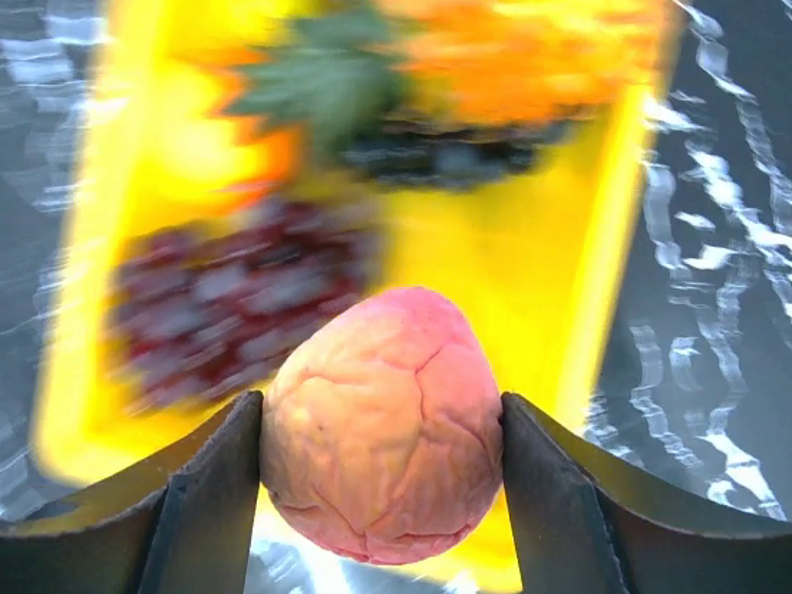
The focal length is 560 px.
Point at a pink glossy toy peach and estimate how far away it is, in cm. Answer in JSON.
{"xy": [380, 423], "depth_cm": 11.4}
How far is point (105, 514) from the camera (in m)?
0.072
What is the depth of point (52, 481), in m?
0.343
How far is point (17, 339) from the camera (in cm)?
34.4
